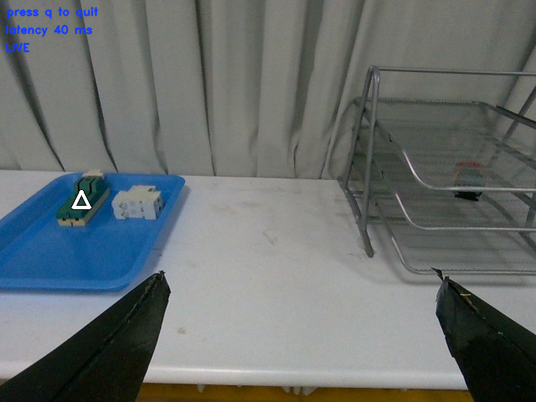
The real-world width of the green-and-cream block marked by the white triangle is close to 5.3 cm.
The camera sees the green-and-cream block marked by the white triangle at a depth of 58.1 cm.
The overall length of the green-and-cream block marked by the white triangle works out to 11.4 cm.
